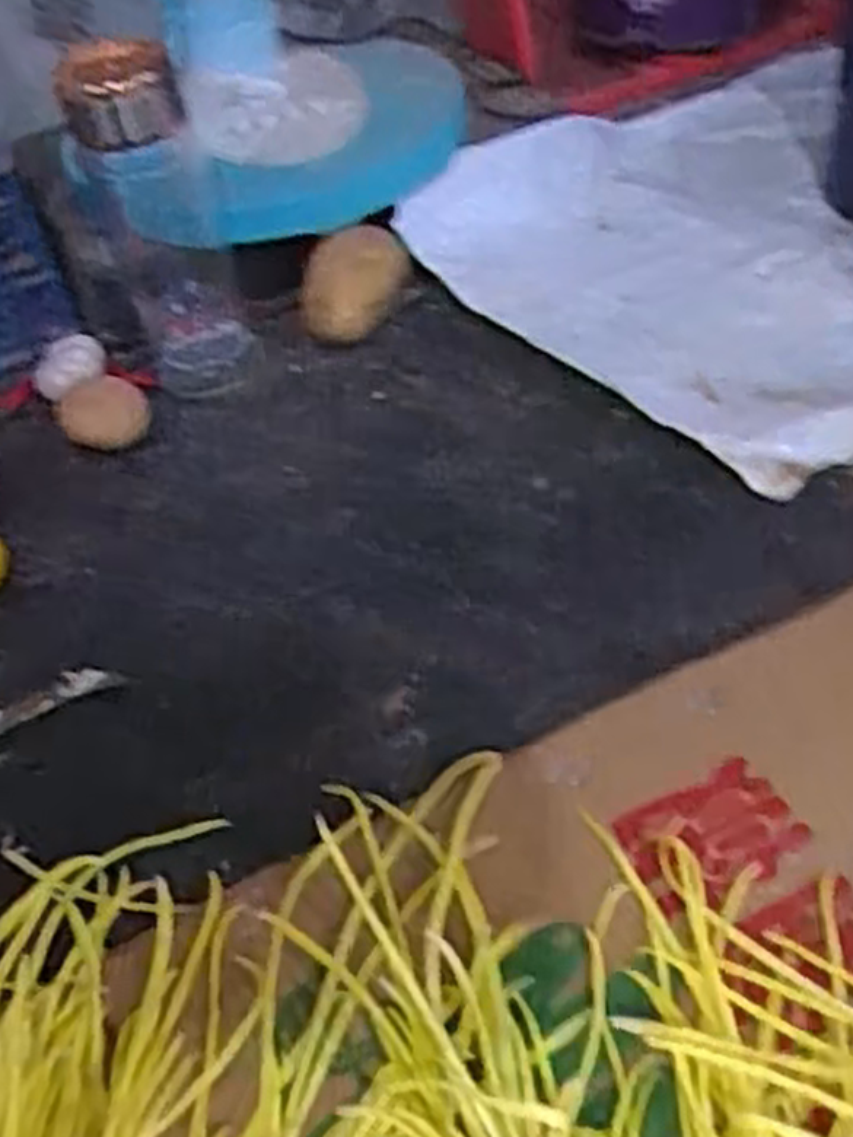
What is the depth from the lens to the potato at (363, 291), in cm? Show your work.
Edge pixels: (356, 225), (355, 343)
Real size across the view ~ 7.5 cm
Apparent size = sqrt((356 - 355)**2 + (343 - 225)**2) = 118 px
Focal length ~ 1160 px
Depth = focal length * real size / apparent size = 1160 * 7.5 / 118 = 73.7 cm
